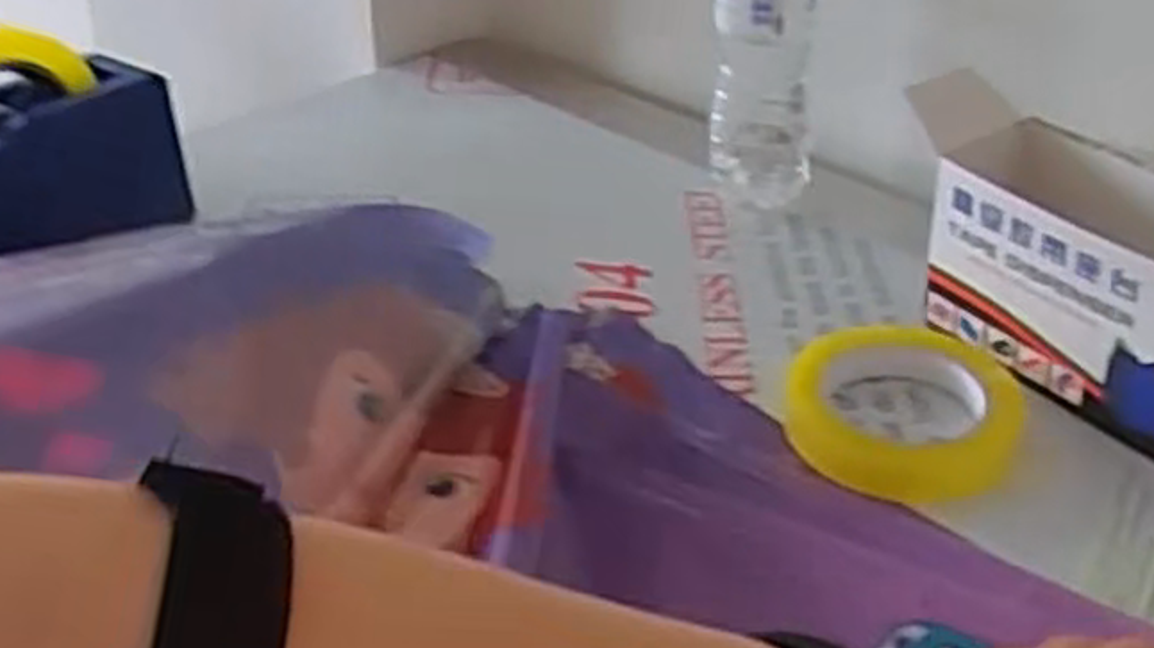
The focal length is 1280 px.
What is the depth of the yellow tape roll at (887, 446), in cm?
61.1
